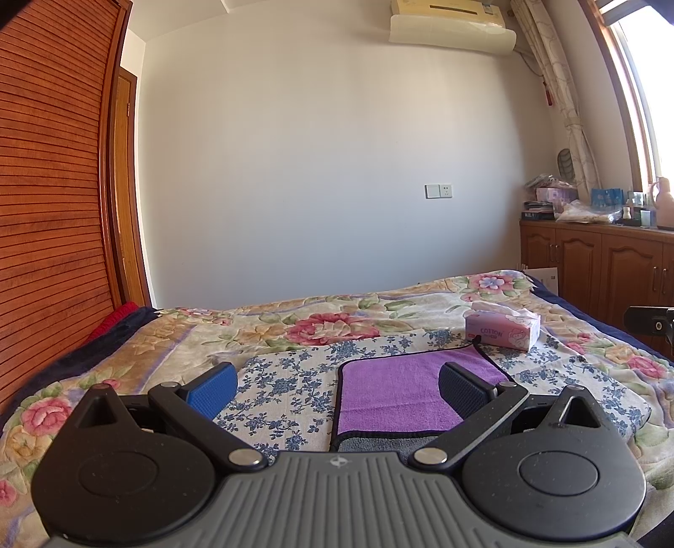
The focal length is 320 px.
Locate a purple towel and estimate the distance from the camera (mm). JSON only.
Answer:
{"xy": [392, 396], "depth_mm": 473}

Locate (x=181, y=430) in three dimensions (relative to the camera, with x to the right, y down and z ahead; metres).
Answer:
(-0.042, 0.036, 0.069)

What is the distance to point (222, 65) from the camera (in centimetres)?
155.8

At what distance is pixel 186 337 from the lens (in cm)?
83.2

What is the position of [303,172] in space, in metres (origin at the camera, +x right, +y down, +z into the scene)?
(-0.222, -0.711, 1.764)

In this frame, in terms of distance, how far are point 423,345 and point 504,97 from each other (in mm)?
2006

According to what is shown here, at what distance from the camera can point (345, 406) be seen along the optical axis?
462 mm

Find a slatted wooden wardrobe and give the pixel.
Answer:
(46, 211)

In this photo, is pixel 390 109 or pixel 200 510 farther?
pixel 390 109

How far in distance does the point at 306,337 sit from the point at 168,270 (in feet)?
4.853

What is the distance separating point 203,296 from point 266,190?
0.789 m

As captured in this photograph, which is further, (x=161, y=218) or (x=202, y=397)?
(x=161, y=218)

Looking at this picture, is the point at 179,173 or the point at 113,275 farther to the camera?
the point at 179,173

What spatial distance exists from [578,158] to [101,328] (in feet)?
7.950

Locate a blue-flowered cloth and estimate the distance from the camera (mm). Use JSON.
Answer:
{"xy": [287, 384], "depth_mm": 562}

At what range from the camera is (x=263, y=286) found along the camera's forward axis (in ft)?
6.271

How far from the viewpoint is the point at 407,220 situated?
184.4 cm

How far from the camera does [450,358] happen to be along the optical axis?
22.85 inches

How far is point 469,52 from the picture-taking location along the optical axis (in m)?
1.565

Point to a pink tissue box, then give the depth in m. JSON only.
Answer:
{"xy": [501, 326], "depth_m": 0.589}

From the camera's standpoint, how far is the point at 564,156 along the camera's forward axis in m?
1.612
